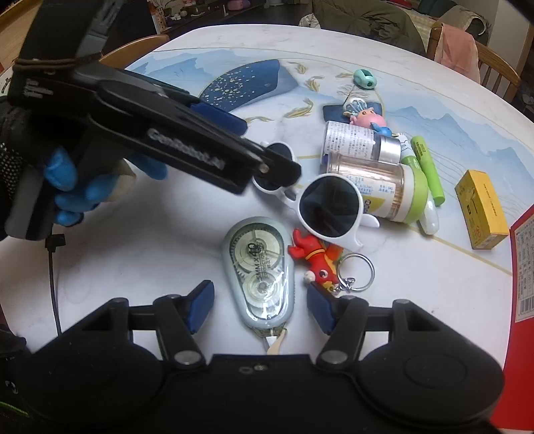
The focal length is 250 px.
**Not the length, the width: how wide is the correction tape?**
4.5 cm

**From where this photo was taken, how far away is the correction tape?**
16.8 cm

